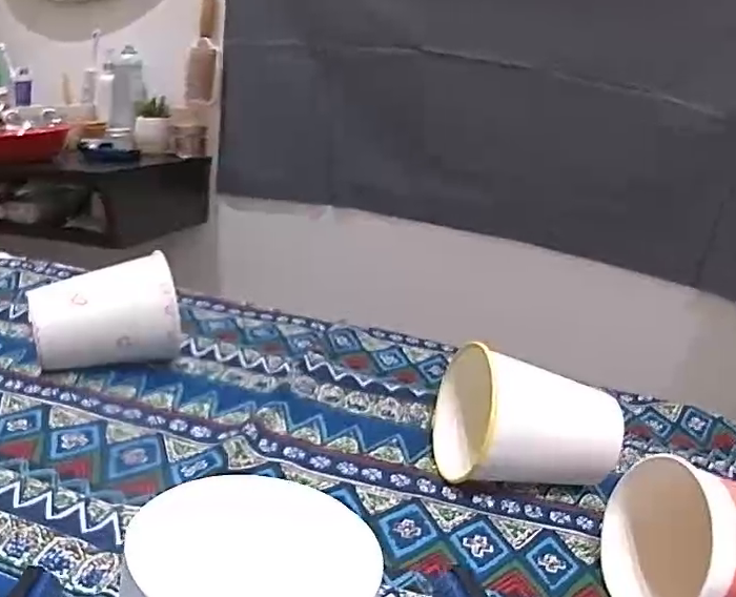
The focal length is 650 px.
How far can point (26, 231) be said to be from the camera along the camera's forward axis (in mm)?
1046

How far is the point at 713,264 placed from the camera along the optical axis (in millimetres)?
1018

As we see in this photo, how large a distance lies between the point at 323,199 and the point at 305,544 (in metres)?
1.074

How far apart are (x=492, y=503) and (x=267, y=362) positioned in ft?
0.640

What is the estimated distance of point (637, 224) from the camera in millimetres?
1040

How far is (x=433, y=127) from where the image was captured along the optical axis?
109.0cm

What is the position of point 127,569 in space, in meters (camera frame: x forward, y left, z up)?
(0.107, 0.044, -0.050)

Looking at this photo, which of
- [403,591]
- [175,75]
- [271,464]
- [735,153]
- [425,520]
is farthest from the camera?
[175,75]

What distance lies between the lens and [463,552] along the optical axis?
270 millimetres

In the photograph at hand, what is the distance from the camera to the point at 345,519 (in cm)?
13.3

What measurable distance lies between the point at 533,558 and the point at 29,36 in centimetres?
142.2

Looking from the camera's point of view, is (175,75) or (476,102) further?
(175,75)

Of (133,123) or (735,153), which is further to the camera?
(133,123)

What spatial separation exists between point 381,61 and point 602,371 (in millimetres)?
659

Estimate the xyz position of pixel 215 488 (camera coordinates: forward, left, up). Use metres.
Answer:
(0.136, 0.033, -0.042)

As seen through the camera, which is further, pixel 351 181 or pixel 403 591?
pixel 351 181

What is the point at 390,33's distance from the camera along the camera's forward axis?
3.503 ft

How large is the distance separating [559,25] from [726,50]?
297mm

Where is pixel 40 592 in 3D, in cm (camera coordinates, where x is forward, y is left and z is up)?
(8.8, 5.3, -4.7)

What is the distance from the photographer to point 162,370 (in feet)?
1.316

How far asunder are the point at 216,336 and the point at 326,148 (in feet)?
2.427

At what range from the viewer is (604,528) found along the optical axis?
0.902 ft

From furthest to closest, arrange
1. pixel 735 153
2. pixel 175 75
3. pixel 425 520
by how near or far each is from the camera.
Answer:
pixel 175 75 → pixel 735 153 → pixel 425 520
